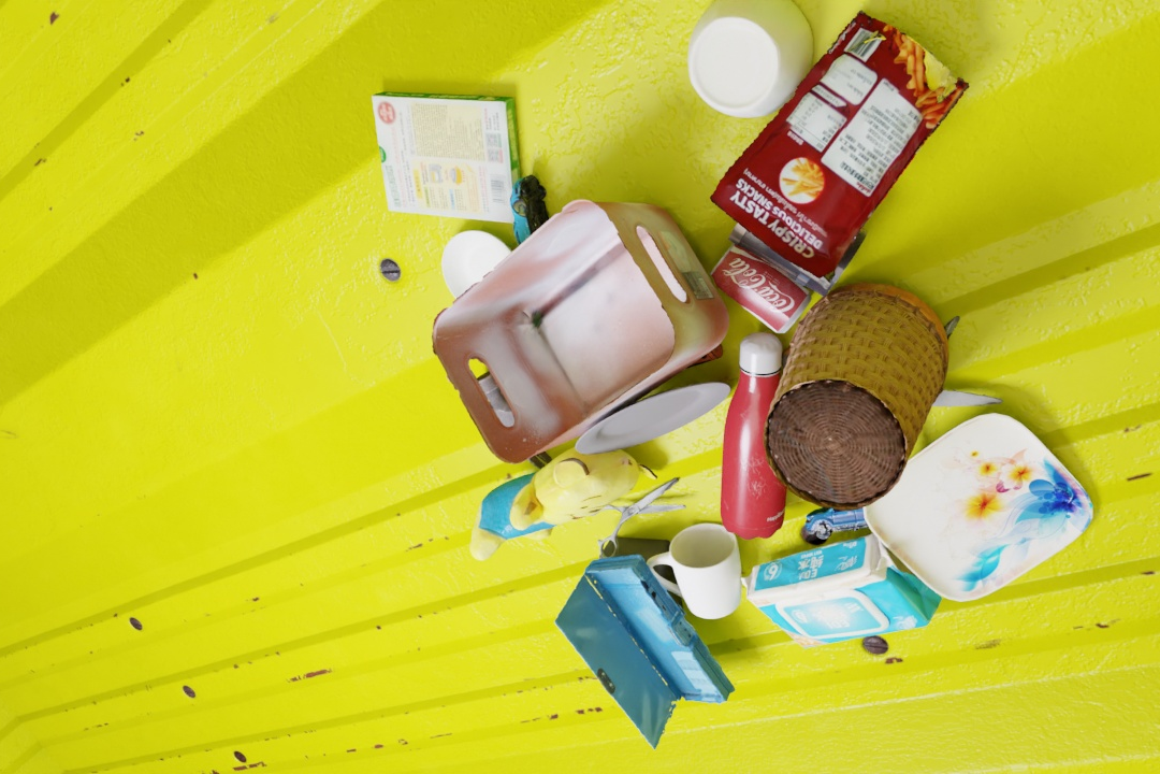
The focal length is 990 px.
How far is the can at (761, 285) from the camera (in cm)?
99.9
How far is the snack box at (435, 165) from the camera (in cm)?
108.7
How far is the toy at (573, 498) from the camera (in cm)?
118.2
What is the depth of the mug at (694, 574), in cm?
118.8
